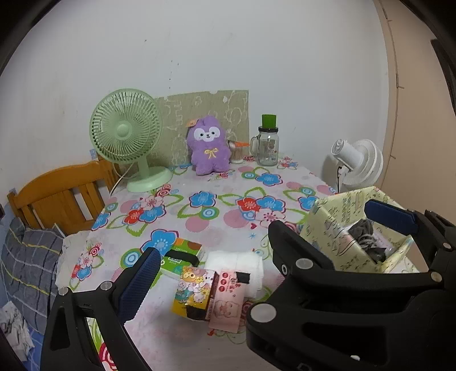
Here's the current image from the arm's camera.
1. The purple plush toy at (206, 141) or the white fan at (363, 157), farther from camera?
white fan
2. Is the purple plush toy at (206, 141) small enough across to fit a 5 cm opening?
no
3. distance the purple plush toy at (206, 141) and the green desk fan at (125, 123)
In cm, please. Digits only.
28
